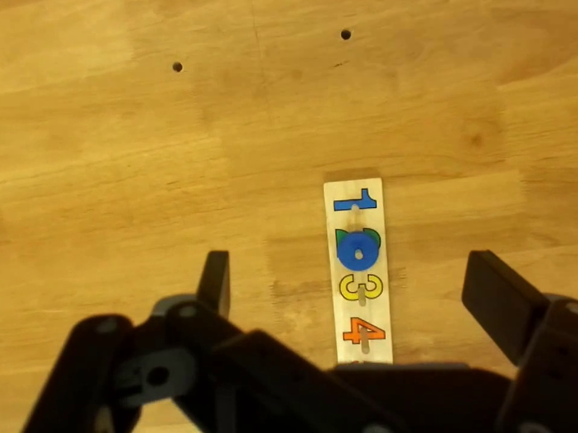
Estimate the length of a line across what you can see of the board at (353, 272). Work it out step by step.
Physical size ~ 5.4 cm
Edges: (330, 274), (387, 270)
Size in the image = sqrt((387 - 330)**2 + (274 - 270)**2) = 57 px
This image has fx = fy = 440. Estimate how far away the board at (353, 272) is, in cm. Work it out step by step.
Depth = focal length * physical size / size in the image = 440 * 5.4 / 57 = 41.7 cm
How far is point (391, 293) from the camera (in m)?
0.435
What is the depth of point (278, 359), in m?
0.088
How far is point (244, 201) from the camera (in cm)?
43.9
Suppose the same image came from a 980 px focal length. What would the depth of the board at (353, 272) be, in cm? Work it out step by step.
Depth = focal length * physical size / size in the image = 980 * 5.4 / 57 = 92.8 cm
